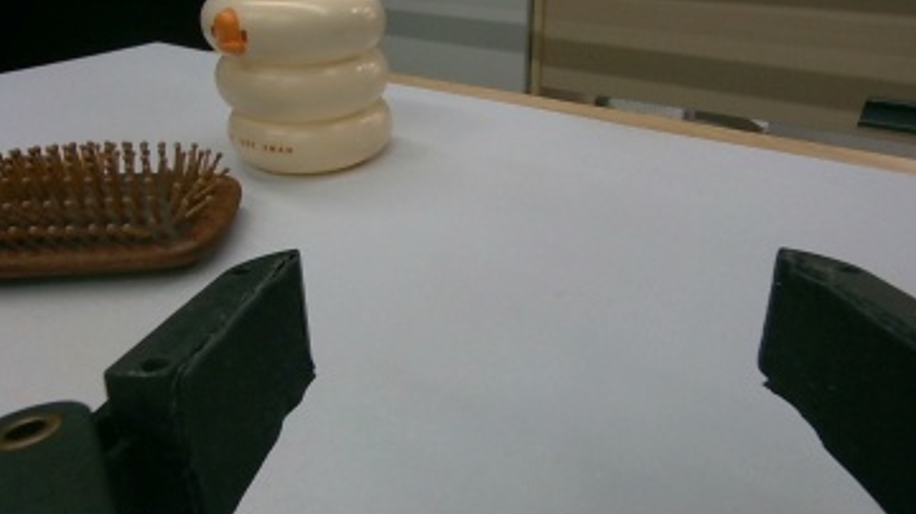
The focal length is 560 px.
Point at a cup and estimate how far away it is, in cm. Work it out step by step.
Pixel: (304, 77)
Endpoints: (218, 82), (385, 73)
Size in pixels = √((385 − 218)² + (82 − 73)²) = 167 px
Physical size ≈ 9.5 cm
Depth = focal length × physical size / size in pixels = 560 × 9.5 / 167 = 31.9 cm
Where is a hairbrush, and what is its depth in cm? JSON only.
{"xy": [82, 209], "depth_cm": 24.8}
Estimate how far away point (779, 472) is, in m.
0.161
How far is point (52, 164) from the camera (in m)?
0.256
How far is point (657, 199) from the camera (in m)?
0.312
